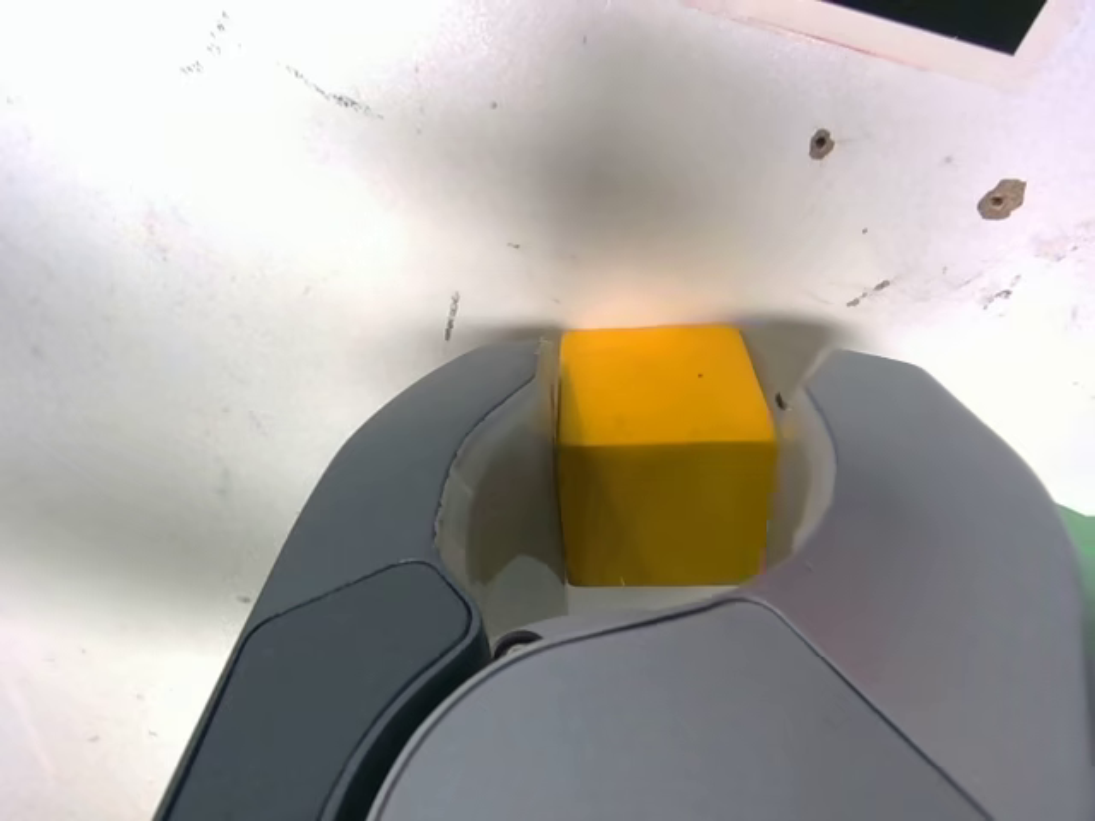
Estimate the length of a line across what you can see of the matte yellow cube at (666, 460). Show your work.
Physical span ≈ 5.4 cm
Endpoints: (664, 329), (668, 584)
Apparent span = √((668 - 664)² + (584 - 329)²) = 255 px
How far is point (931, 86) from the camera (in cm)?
11.7
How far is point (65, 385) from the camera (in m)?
0.17
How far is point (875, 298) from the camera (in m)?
0.14
